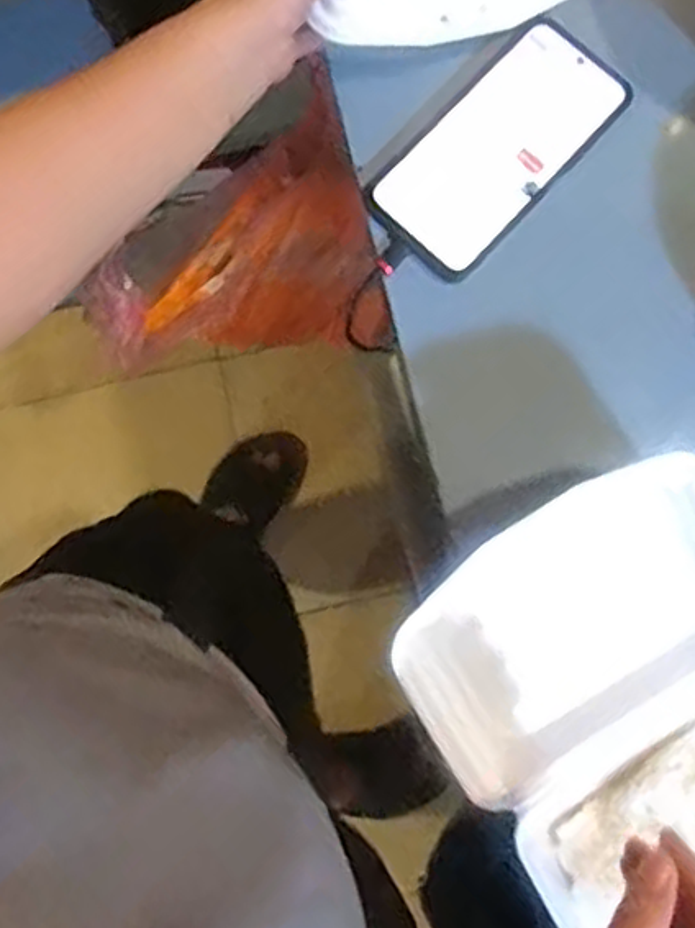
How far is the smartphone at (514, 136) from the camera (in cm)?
58.1
